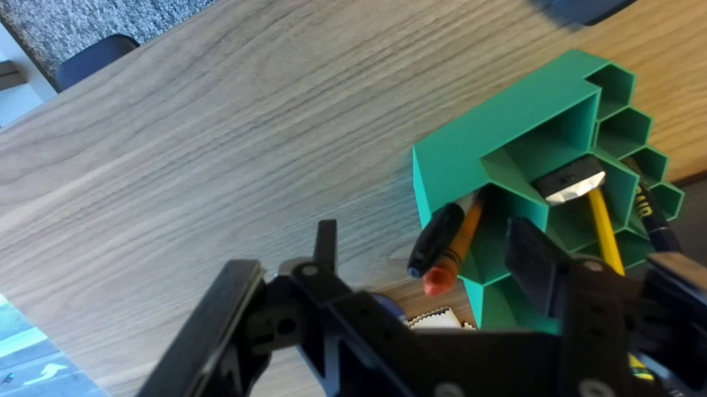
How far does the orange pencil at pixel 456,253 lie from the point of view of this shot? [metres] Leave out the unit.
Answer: 0.190
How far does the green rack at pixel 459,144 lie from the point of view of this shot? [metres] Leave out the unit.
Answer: 0.220
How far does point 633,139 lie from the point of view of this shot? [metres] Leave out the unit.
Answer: 0.214
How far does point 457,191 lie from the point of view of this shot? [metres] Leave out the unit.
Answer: 0.187
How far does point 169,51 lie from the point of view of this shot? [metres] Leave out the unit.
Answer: 0.245
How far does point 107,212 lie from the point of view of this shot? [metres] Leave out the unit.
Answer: 0.302
